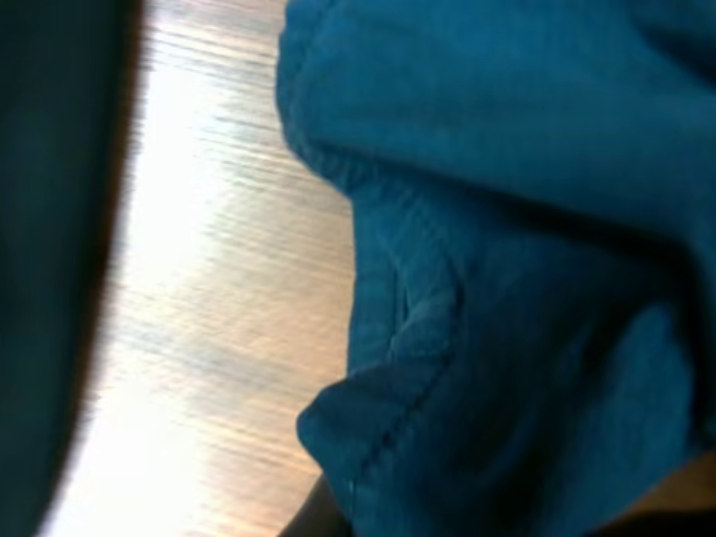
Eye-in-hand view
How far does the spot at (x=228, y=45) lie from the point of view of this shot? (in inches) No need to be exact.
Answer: about 5 in
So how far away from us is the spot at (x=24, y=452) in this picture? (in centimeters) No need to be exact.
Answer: about 13 cm
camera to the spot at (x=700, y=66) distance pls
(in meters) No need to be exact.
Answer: about 0.12 m
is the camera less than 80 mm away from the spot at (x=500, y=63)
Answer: no
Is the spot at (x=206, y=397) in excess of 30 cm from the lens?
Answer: no
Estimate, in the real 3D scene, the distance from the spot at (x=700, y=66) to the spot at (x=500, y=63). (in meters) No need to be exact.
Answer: about 0.05 m
